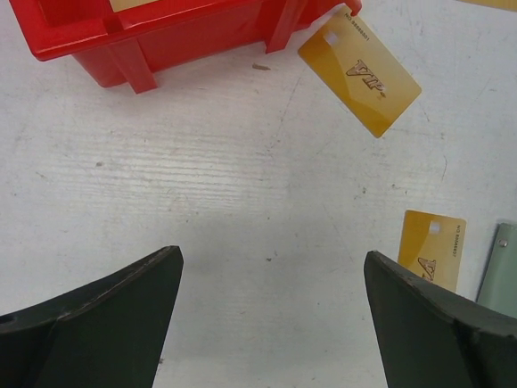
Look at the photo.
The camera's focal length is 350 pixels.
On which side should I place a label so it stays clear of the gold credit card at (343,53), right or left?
left
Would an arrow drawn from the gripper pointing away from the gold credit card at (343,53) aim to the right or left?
left
